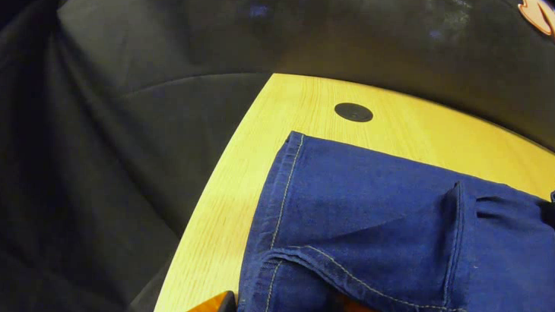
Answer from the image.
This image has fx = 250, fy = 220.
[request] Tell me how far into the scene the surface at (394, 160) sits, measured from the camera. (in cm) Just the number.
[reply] 22.9
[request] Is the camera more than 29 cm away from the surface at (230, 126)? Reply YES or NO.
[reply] YES
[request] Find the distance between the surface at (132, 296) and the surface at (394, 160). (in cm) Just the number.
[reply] 67.5
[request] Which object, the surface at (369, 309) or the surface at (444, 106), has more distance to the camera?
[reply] surface at (444, 106)
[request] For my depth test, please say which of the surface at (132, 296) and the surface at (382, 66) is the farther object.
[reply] surface at (132, 296)
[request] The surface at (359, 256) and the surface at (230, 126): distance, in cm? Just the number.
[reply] 43.5
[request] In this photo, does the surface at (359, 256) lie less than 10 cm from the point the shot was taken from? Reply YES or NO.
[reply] NO
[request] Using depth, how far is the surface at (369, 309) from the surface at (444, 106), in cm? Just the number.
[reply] 44.7
